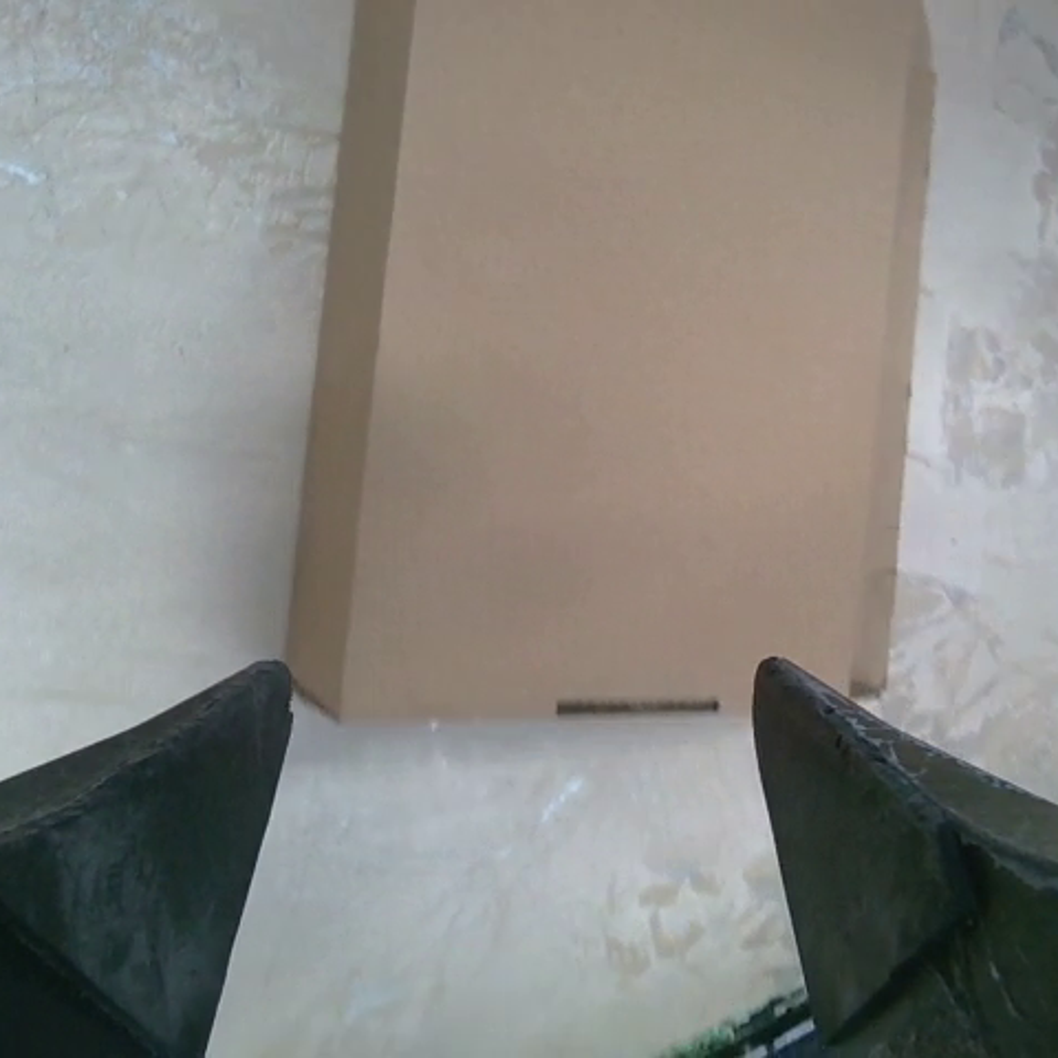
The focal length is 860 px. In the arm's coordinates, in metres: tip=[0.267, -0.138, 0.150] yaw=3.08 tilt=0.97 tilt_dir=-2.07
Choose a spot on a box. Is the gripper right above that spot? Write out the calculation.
Box: at (609, 435)
Spot straight below the gripper: (372, 639)
Gap right in the picture ≈ 0.069 m
Gap up in the picture ≈ 0.054 m
Picture right, in the arm's axes = (cos(yaw), sin(yaw)) = (cos(3.08), sin(3.08)) = (-0.998, 0.062)
Picture up, in the arm's axes = (-sin(yaw), cos(yaw)) = (-0.062, -0.998)
Move = gap right × picture right + gap up × picture up = 0.069 × (-0.998, 0.062) + 0.054 × (-0.062, -0.998) = (-0.072, -0.050) m
New position = tip + move = (0.267, -0.138) + (-0.072, -0.050) = (0.195, -0.188) m
Distance to move = √((-0.072)² + (-0.050)²) = 0.088 m
Lined up (within 0.02 m)? 0.088 ≥ 0.02, so no
